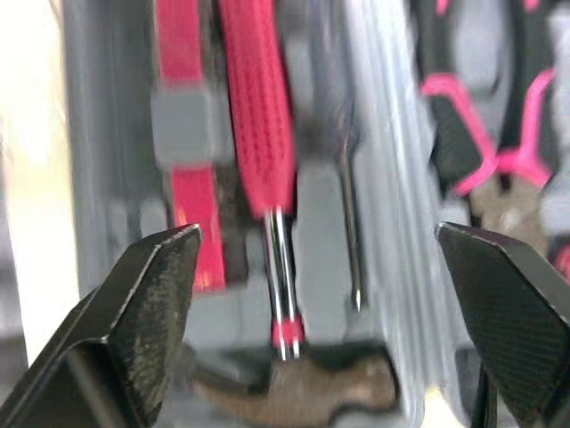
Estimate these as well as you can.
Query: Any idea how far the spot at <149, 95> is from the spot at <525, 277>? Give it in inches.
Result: Approximately 5.2 inches
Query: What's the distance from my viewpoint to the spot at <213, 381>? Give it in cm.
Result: Approximately 12.4 centimetres
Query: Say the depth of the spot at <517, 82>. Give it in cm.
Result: Approximately 12.7 centimetres
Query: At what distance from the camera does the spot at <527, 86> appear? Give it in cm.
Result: Approximately 12.6 centimetres
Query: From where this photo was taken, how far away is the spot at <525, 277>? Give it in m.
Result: Approximately 0.063 metres
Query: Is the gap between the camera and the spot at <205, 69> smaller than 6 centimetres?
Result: No
